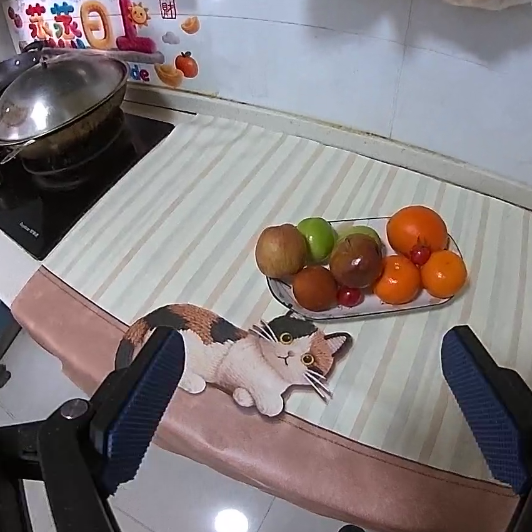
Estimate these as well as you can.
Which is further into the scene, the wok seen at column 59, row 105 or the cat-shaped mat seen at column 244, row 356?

the wok

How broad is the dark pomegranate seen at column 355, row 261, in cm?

6.2 centimeters

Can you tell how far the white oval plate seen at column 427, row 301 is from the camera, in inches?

19.3 inches

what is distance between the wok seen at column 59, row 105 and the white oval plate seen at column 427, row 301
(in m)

0.669 meters

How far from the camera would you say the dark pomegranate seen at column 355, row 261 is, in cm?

44.7 centimeters

